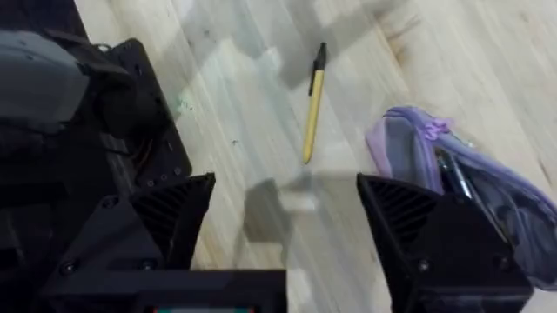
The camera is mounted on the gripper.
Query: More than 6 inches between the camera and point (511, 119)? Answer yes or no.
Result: yes
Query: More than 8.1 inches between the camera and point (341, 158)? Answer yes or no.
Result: yes
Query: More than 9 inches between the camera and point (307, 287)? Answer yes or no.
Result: yes
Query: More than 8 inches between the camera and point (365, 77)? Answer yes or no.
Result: yes
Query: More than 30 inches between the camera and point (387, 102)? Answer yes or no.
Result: no
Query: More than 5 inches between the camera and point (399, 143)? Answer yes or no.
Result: yes
